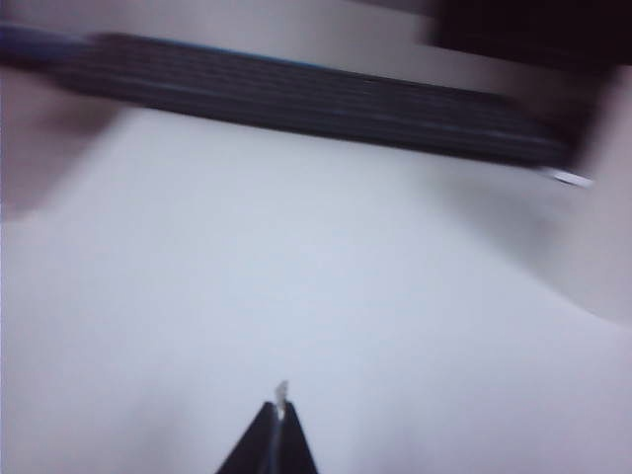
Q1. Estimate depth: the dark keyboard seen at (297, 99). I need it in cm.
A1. 38.9 cm

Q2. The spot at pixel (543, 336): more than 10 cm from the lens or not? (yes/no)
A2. yes

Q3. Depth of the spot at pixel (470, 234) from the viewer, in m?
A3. 0.313 m

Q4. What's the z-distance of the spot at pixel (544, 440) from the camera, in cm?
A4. 19.3 cm

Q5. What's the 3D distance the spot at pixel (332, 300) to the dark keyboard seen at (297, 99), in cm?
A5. 21.8 cm

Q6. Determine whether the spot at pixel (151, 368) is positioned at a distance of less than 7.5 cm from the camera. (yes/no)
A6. no

